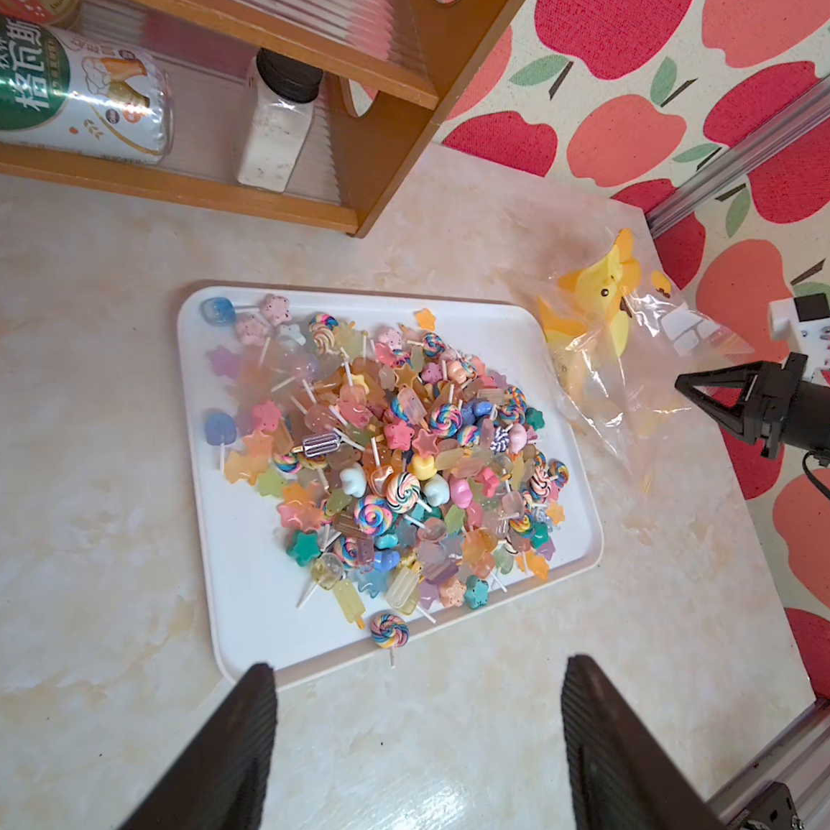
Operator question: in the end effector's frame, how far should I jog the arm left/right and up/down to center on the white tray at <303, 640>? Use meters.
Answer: 0.074 m left and 0.193 m down
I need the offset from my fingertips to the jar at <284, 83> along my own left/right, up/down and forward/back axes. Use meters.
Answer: 0.084 m left, 0.124 m up and 0.314 m forward
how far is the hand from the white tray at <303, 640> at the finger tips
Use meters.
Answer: about 0.264 m
